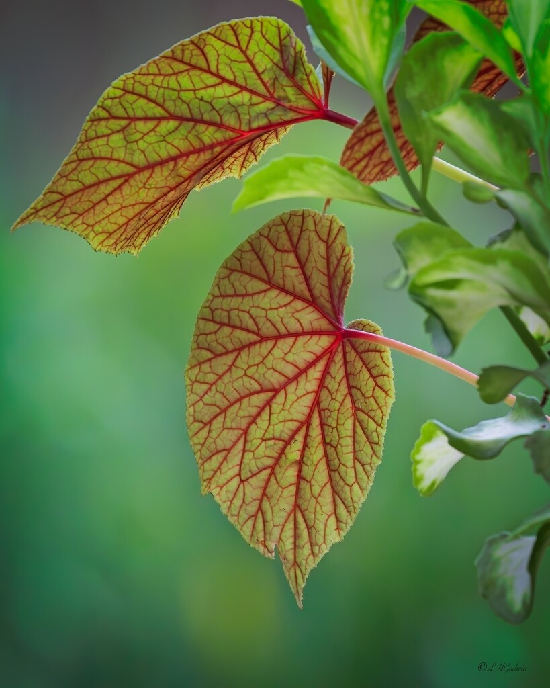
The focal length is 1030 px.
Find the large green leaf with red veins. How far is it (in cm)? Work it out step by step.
Pixel: (288, 392)
Edges: (285, 216), (299, 603)
Size in pixels = √((299 - 285)² + (603 - 216)²) = 387 px
Actual size ≈ 12.6 cm
Depth = focal length · actual size / size in pixels = 1030 · 12.6 / 387 = 33.5 cm
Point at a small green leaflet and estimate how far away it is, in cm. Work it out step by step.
Pixel: (310, 183)
Edges: (245, 179), (417, 211)
Size in pixels = √((417 - 245)² + (211 - 179)²) = 175 px
Actual size ≈ 4.3 cm
Depth = focal length · actual size / size in pixels = 1030 · 4.3 / 175 = 25.3 cm
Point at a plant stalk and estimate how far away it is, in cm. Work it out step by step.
Pixel: (422, 357)
Edges: (346, 330), (514, 397)
Size in pixels = √((514 - 346)² + (397 - 330)²) = 181 px
Actual size ≈ 5.7 cm
Depth = focal length · actual size / size in pixels = 1030 · 5.7 / 181 = 32.4 cm
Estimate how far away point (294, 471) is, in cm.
34.1
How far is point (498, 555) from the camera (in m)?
0.26
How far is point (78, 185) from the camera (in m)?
0.31
